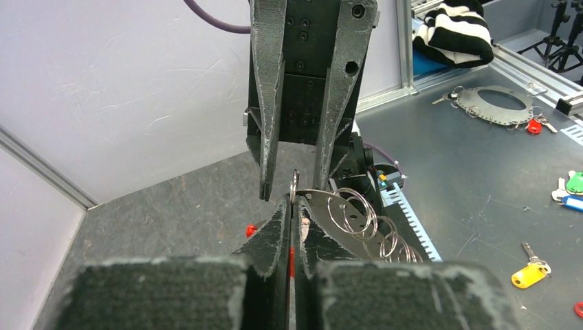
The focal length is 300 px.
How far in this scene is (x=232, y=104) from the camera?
0.789 meters

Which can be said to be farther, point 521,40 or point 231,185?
point 521,40

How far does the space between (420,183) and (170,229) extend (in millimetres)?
583

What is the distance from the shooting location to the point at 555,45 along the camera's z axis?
38.20 inches

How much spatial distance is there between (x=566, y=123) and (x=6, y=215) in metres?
1.238

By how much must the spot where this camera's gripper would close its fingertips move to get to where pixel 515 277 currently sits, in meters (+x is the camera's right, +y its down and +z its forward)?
(0.323, 0.145, 0.282)

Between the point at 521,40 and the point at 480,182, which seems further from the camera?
the point at 521,40

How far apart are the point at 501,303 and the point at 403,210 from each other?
22.49 inches

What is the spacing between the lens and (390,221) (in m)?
0.512

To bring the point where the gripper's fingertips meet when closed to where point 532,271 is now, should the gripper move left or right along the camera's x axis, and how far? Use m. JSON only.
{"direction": "right", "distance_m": 0.346}

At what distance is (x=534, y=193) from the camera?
1.680 feet

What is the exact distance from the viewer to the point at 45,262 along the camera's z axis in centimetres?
73.3

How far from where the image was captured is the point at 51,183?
820mm

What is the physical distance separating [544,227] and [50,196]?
112.2cm

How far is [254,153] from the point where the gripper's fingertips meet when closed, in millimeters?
66

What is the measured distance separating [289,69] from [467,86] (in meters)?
0.730

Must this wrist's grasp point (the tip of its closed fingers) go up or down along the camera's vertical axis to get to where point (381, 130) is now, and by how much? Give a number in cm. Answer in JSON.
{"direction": "up", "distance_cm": 10.5}

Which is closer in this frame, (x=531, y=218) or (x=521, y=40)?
(x=531, y=218)

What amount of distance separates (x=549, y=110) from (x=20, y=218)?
1236 millimetres

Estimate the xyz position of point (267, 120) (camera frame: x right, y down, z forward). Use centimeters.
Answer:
(-1.6, -2.5, 16.4)

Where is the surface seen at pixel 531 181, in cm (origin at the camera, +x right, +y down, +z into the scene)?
(42.4, 2.8, 53.0)

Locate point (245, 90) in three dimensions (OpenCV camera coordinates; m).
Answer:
(-0.131, -0.195, 0.770)

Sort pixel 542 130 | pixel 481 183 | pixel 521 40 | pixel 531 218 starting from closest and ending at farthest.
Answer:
pixel 531 218, pixel 481 183, pixel 542 130, pixel 521 40

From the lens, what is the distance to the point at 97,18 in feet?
1.997

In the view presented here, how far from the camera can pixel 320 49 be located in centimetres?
19.0

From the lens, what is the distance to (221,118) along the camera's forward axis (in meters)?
0.809

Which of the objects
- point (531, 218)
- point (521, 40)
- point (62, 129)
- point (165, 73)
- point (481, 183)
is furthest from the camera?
point (521, 40)
